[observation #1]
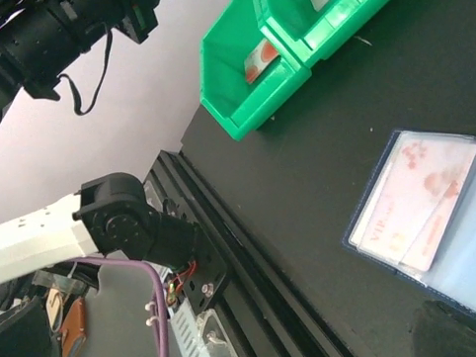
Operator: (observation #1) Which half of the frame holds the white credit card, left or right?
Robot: right
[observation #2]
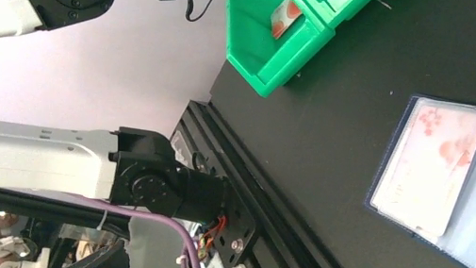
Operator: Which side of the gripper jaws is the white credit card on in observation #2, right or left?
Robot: right
